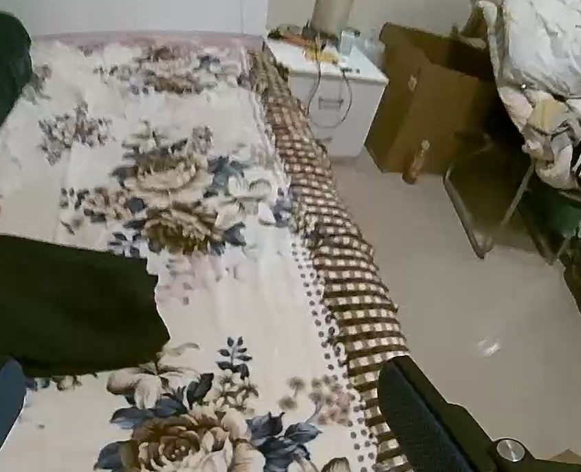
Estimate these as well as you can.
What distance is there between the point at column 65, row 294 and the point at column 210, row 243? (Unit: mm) About 264 mm, straight-line.
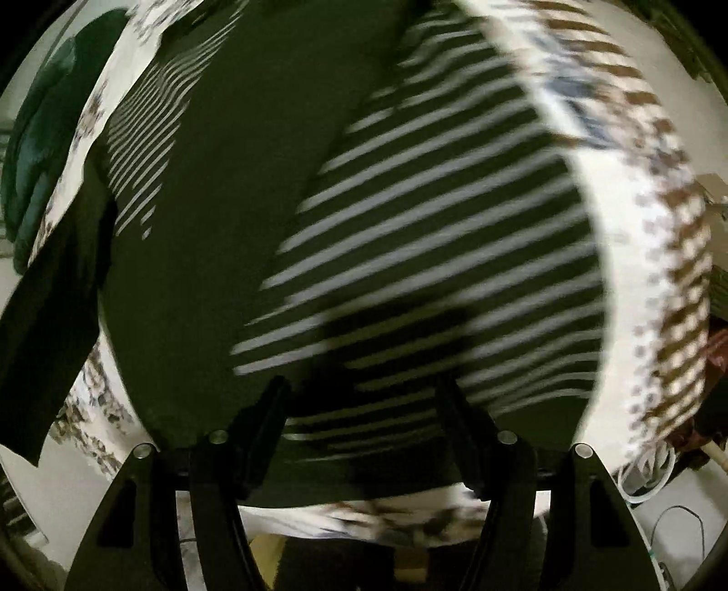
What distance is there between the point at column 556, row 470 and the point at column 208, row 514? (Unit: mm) About 96 mm, straight-line.
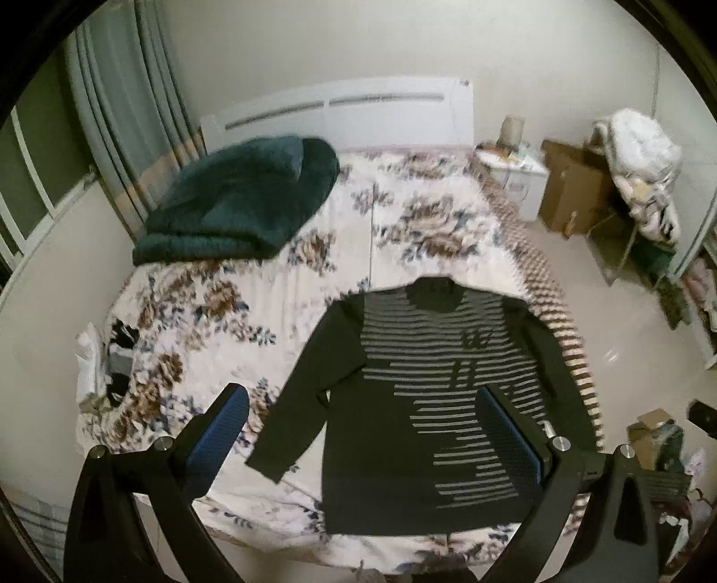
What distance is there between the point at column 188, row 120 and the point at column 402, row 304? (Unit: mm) About 1793 mm, straight-line.
